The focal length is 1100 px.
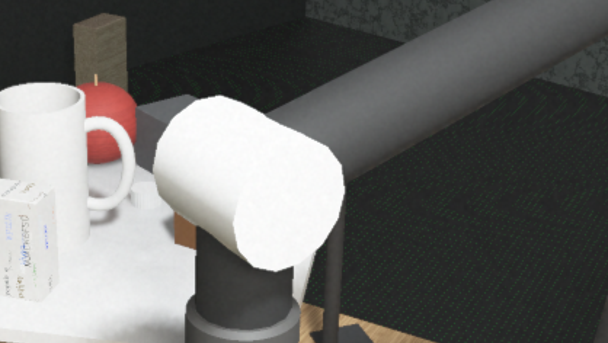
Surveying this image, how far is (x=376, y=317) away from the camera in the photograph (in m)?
2.745

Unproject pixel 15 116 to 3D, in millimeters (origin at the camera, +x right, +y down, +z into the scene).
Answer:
(-208, -39, 784)

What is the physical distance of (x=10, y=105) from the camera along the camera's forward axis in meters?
0.832

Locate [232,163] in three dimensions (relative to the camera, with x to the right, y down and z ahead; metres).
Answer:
(-0.033, -0.004, 0.506)

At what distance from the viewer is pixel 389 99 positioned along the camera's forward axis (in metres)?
0.559

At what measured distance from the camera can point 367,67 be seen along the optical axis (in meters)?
0.574

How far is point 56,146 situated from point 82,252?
9.0 cm

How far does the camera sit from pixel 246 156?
50.4 centimetres

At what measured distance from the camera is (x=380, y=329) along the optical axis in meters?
1.221

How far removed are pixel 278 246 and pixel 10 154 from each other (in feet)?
1.138

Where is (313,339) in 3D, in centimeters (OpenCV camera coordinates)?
(1.0, 18.1, 119.4)

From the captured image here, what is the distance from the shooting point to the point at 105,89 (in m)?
0.964

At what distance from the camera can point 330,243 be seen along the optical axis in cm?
106.6

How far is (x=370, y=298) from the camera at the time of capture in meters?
2.827
